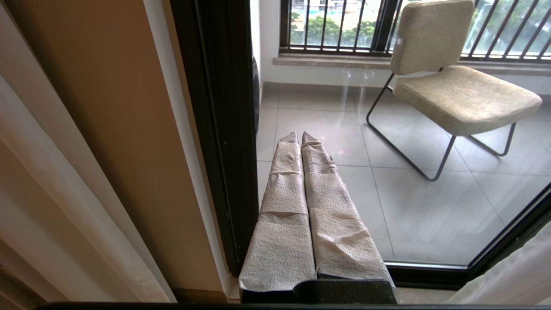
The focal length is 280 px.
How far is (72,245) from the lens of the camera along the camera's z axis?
1.721ft

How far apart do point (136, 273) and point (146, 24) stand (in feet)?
1.78

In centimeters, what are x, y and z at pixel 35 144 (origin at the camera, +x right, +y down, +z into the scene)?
(-34.5, -2.9, 39.7)

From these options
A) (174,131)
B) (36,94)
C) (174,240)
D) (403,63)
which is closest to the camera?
(36,94)

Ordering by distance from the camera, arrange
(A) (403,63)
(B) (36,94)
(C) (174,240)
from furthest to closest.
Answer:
(A) (403,63) → (C) (174,240) → (B) (36,94)

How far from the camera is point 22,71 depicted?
36.8 cm

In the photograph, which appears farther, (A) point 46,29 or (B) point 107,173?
(B) point 107,173

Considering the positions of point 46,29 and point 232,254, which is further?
point 232,254

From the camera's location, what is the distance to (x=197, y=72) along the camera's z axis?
1.708 feet

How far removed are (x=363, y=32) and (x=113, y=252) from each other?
190.5 cm

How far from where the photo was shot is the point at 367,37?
1.88 meters

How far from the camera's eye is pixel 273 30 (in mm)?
1765

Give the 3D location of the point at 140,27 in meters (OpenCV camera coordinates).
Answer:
(-0.193, -0.194, 0.391)

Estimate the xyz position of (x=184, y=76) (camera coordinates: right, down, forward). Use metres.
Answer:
(-0.173, -0.164, 0.522)

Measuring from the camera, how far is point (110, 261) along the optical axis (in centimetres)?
58.8

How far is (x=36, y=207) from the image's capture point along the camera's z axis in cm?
45.2

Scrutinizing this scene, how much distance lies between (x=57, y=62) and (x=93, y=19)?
10.6cm

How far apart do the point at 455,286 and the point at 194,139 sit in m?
1.15

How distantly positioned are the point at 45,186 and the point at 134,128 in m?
0.16

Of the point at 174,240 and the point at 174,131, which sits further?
the point at 174,240

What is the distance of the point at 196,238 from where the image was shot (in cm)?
75.4

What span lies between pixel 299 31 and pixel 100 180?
5.560ft

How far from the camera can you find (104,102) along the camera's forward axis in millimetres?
475
